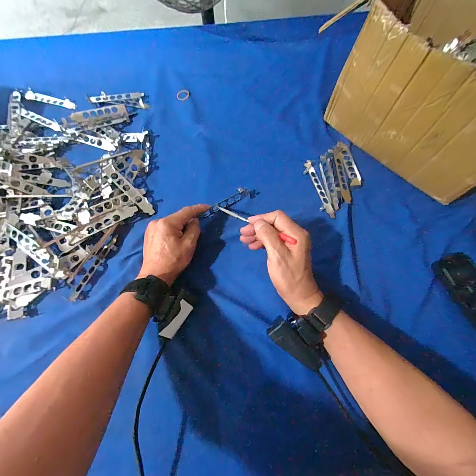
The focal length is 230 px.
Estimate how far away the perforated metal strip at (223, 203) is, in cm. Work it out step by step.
Edge pixels: (200, 216), (250, 190)
Real size ≈ 10.1 cm
Apparent size = √((250 − 200)² + (216 − 190)²) = 56 px
Distance = focal length × real size ÷ apparent size = 230 × 10.1 ÷ 56 = 41.5 cm
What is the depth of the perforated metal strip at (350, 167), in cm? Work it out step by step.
Edge pixels: (340, 141), (357, 186)
Real size ≈ 9.2 cm
Apparent size = √((357 − 340)² + (186 − 141)²) = 48 px
Distance = focal length × real size ÷ apparent size = 230 × 9.2 ÷ 48 = 44.1 cm
